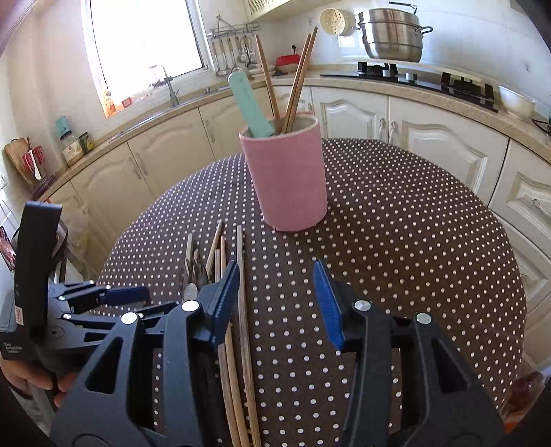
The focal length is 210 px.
**Question:** How far off is the point at <451, 246> from whoever took this picture, in centimetres? Number only.
**Answer:** 16.7

**Question:** Is the point at <179, 90> less than 100 centimetres from the camera? (yes/no)
**Answer:** no

**Question:** camera to the point at <263, 394> distance pls
Measure in centimetres. Number only.
**Answer:** 11.8

**Question:** I want the one farther from the camera, the point at <366, 286> or the point at <238, 96>.
**Answer:** point at <238, 96>

**Question:** Compute the norm of the vector from the point at <238, 96> to the point at <274, 391>. Measure in centimetres. Number only.
**Answer:** 27.3

**Question:** Say the depth of the point at <274, 391>. Measure in centimetres. Number only.
**Answer:** 11.9

**Question:** The point at <289, 171> is how far from the camera, in centimetres? Number only.
**Answer:** 18.7

